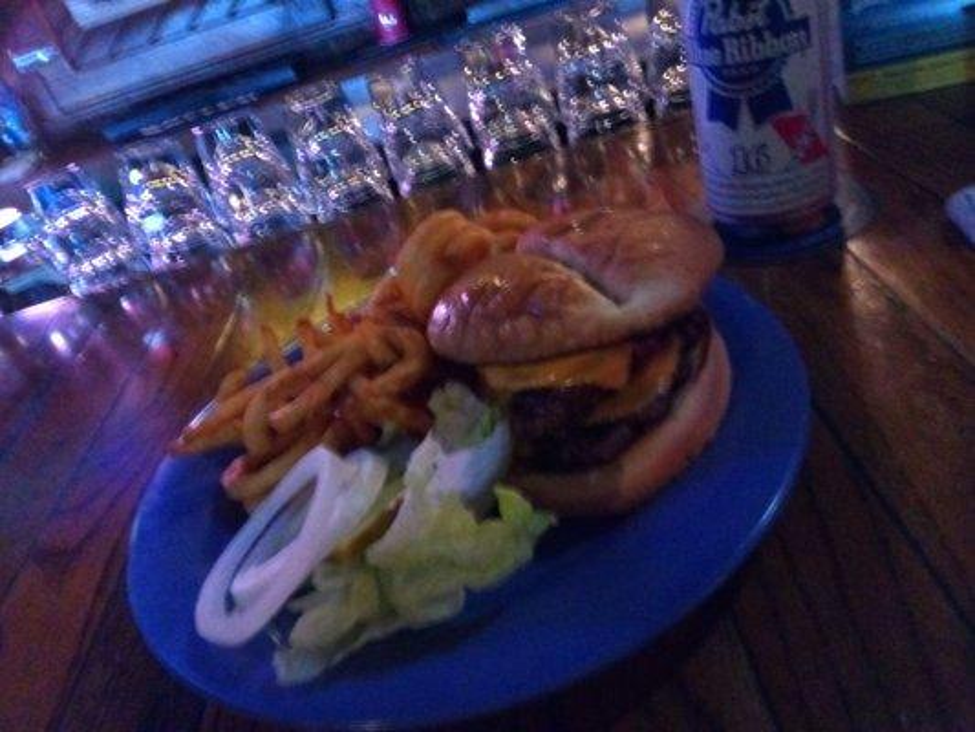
How far into the scene is the melted cheese slice located at column 564, row 370, counting from the camera, in m? Roughly is fine. Just the number.
Answer: 0.48
What is the depth value of the shredded lettuce located at column 421, row 544, in m? Roughly is fine. Just the number.
Answer: 0.44
Camera distance of the golden fried food located at column 348, row 363, in m? Roughly is fine. Just the number.
Answer: 0.53
how far away is the hamburger sandwich from the camera in this shot
In m, please. Roughly is fine. Just the number.
Answer: 0.48
Say which is nearer to the lens: the bottom bun or pixel column 796, row 317.
Answer: bottom bun
